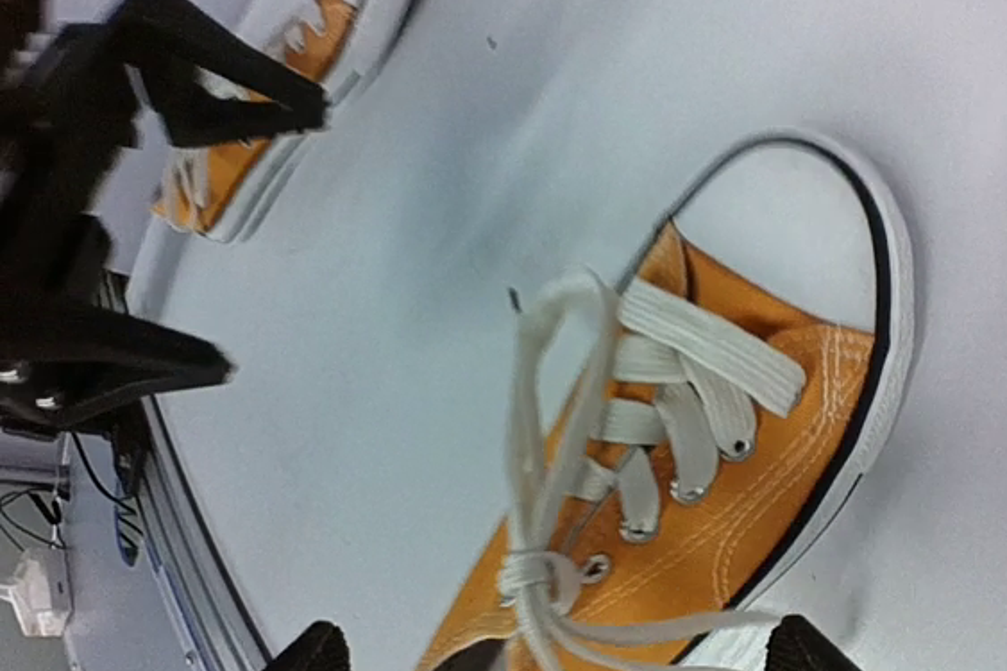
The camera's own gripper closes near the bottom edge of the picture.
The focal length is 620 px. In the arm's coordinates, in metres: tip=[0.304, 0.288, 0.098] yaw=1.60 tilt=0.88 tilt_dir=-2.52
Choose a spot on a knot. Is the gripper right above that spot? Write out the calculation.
Knot: at (548, 571)
Where the gripper would land: (713, 585)
Error right in the picture ≈ -0.031 m
Error up in the picture ≈ 0.006 m
Picture right, in the arm's axes = (cos(yaw), sin(yaw)) = (cos(1.60), sin(1.60)) = (-0.029, 1.000)
Picture up, in the arm's axes = (-sin(yaw), cos(yaw)) = (-1.000, -0.029)
Move = error right · picture right + error up · picture up = -0.031 · (-0.029, 1.000) + 0.006 · (-1.000, -0.029) = (-0.005, -0.031) m
New position = tip + move = (0.304, 0.288) + (-0.005, -0.031) = (0.299, 0.257) m
Distance to move = √((-0.005)² + (-0.031)²) = 0.031 m
Lined up (within 0.02 m)? 0.031 ≥ 0.02, so no
